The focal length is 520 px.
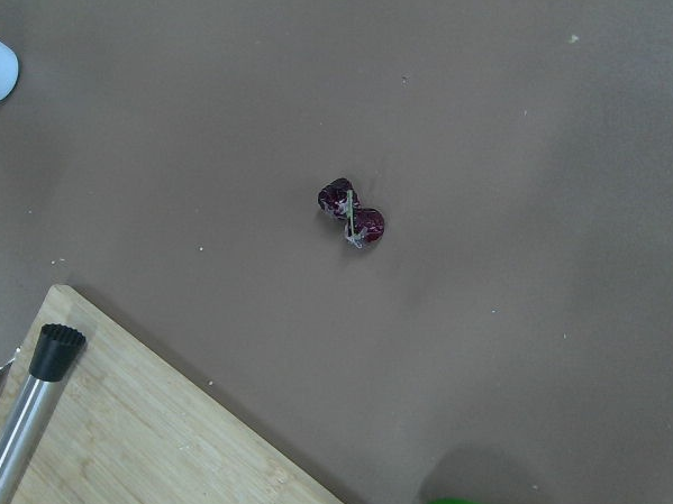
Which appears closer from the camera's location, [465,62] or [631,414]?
[631,414]

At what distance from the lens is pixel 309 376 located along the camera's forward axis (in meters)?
0.36

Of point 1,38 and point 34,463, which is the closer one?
point 34,463

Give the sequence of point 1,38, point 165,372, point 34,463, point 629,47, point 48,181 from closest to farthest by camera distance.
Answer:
point 629,47, point 165,372, point 34,463, point 48,181, point 1,38

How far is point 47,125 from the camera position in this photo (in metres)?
0.47

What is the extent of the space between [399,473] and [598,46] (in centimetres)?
29.1

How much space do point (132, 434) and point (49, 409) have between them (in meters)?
0.08

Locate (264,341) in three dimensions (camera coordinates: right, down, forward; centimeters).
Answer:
(-5.1, 6.4, 37.1)

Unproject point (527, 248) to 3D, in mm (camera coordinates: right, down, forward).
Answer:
(116, -2, 318)

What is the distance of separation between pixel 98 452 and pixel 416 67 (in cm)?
36.4

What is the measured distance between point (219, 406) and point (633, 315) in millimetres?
269

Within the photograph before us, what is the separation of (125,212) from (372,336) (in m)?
0.23

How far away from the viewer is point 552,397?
0.30 metres

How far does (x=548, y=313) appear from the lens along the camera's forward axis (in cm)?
31.0

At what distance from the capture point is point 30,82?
1.592 ft

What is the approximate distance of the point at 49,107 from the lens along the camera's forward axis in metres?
0.47

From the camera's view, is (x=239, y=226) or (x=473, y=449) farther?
(x=239, y=226)

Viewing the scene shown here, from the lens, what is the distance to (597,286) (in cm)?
30.2

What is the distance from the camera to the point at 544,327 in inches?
12.18

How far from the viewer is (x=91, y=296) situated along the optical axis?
0.43 meters

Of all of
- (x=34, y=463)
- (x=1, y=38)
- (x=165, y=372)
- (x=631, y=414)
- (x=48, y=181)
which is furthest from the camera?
(x=1, y=38)

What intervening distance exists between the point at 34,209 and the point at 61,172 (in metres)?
0.04

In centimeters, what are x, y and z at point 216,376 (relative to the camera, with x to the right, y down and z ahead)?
(-8.8, 9.1, 38.1)
